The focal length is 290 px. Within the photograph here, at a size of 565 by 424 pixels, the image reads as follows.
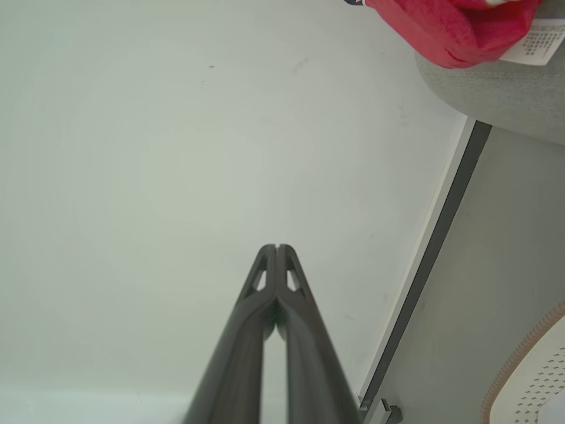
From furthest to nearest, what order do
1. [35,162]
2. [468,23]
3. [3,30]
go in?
[35,162] → [3,30] → [468,23]

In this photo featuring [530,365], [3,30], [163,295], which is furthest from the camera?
[163,295]

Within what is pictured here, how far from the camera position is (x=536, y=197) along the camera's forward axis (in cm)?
51.5

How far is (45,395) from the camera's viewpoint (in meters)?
0.906

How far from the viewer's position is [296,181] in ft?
2.164

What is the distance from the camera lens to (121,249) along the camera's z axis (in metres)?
0.698

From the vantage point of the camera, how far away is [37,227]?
0.654 meters

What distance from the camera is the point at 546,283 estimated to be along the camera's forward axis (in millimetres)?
476

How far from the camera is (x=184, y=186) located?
0.645 metres

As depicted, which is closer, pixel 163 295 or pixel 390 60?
pixel 390 60

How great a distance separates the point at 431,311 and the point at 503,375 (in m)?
0.389

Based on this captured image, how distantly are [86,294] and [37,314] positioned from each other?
0.571ft

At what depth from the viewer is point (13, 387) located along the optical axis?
880 mm

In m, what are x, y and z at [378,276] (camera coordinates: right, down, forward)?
(0.266, 0.179, 0.791)

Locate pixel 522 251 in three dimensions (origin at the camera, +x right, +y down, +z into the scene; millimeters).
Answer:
(454, 73, 530)

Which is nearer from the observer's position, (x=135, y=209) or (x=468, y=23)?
(x=468, y=23)

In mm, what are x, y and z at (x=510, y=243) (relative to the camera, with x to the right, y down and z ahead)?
(451, 62, 559)

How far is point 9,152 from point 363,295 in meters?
0.906

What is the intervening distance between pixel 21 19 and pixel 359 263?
33.64 inches

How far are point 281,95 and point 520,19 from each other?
1.504 feet

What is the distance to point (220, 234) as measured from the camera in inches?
27.66

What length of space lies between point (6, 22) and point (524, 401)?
1043mm

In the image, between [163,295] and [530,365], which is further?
[163,295]
